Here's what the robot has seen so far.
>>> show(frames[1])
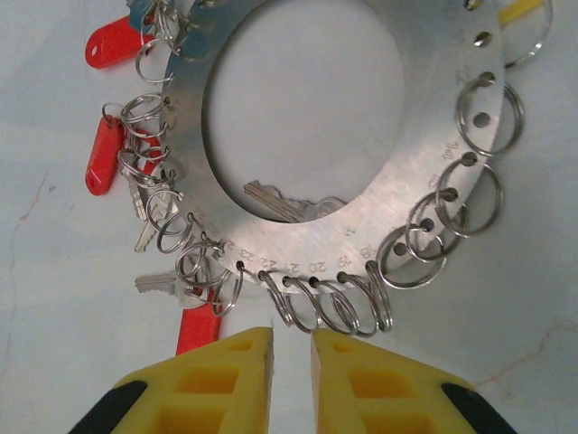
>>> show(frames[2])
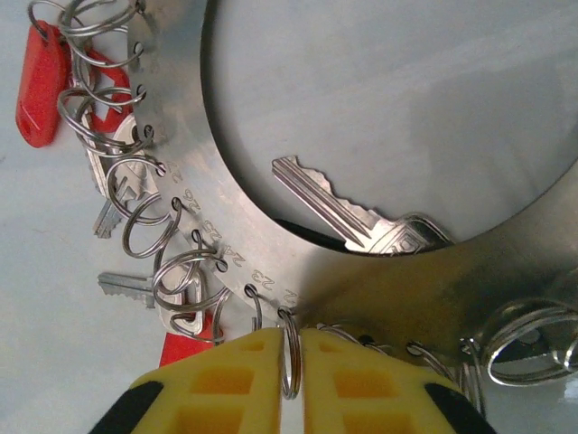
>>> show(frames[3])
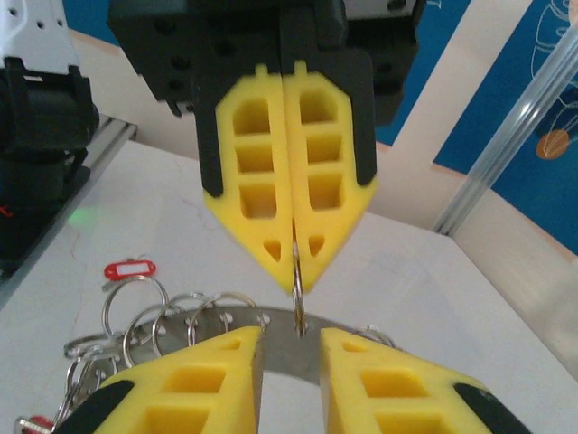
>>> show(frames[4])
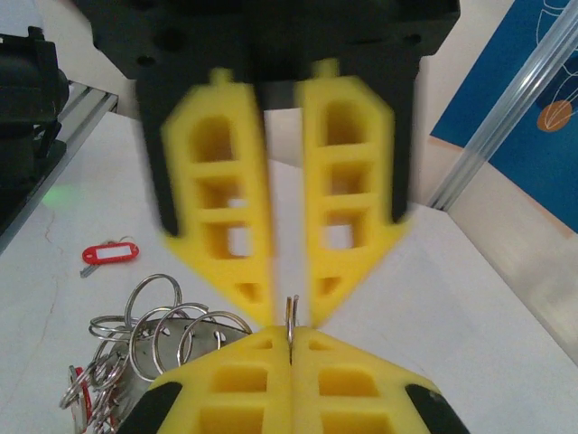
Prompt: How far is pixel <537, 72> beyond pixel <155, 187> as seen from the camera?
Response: 23.4 in

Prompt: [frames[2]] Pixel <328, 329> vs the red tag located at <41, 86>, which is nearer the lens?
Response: pixel <328, 329>

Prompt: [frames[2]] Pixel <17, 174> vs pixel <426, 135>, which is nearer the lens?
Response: pixel <426, 135>

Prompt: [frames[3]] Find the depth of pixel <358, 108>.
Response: 4.0 in

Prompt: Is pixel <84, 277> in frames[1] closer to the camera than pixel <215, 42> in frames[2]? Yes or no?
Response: no

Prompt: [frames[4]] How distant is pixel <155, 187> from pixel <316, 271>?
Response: 1.7 in

